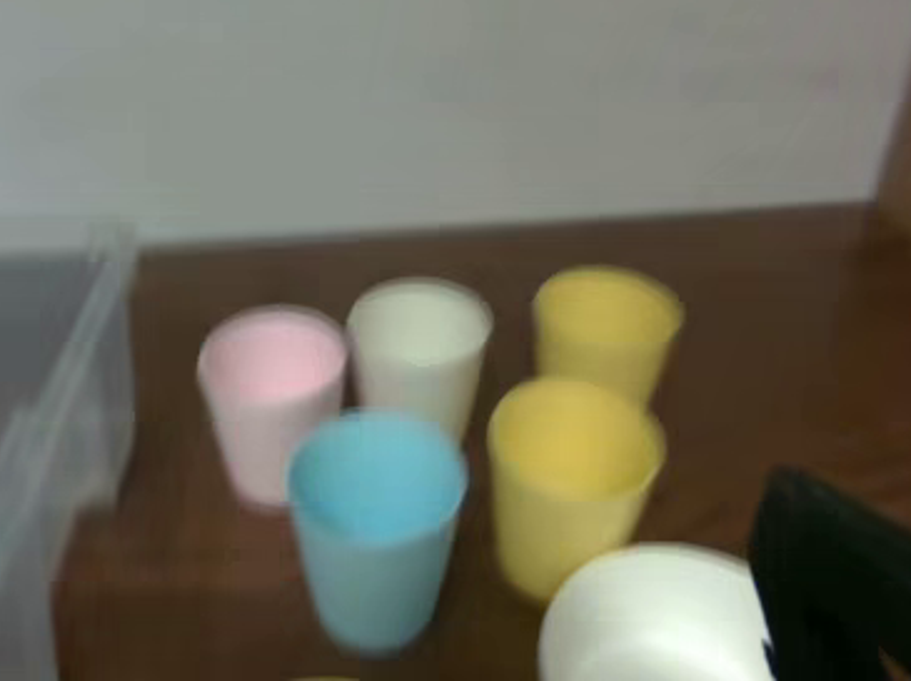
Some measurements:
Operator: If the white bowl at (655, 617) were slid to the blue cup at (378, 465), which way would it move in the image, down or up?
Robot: Up
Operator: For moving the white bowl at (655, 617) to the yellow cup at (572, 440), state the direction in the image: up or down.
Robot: Up
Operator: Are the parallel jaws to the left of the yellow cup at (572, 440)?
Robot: Yes
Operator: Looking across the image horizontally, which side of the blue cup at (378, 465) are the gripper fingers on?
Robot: Left
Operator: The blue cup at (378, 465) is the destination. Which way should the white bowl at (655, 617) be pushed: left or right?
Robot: Left
